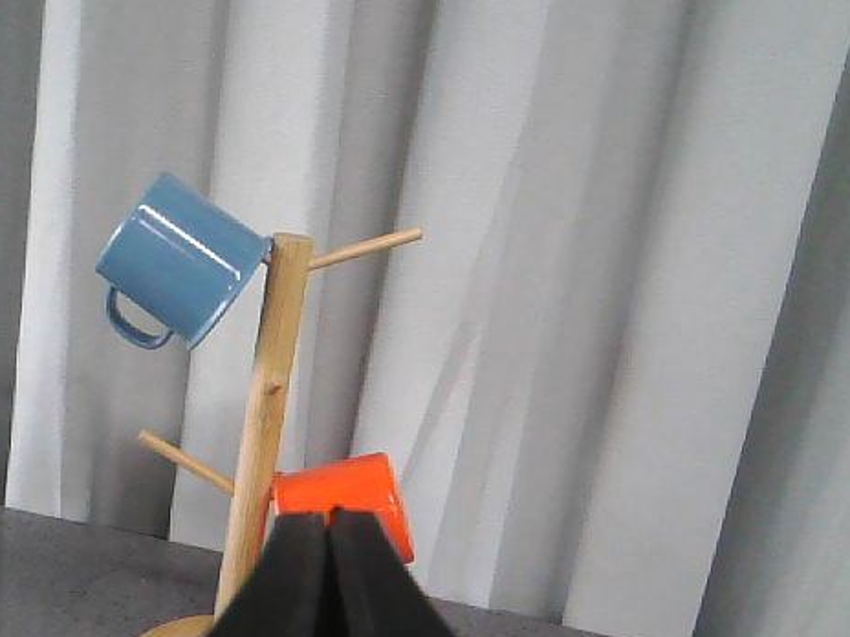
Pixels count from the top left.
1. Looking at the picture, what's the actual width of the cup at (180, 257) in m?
0.07
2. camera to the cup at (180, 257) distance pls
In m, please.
0.44
